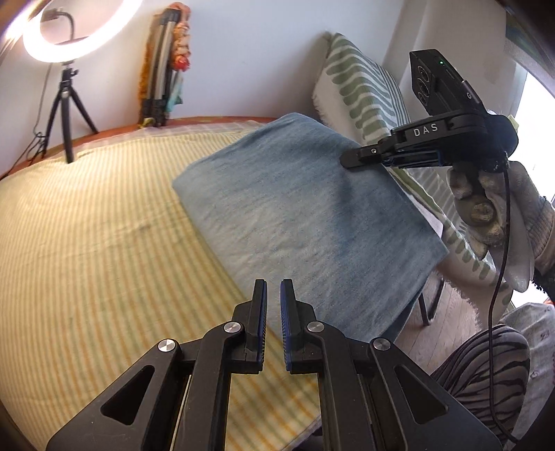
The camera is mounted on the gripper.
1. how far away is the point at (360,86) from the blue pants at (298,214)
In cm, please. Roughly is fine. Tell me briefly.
About 61 cm, straight-line.
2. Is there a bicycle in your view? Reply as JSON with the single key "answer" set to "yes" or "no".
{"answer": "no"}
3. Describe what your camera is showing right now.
A black robot arm holds up a blue-grey piece of fabric beside a surface with a yellow striped cover, with a ring light on a tripod in the background.
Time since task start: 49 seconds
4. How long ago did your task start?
My task started 49 seconds ago.
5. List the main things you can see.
Yellow striped cover, blue-grey cloth, tripod, ring light, robot arm, striped fabric
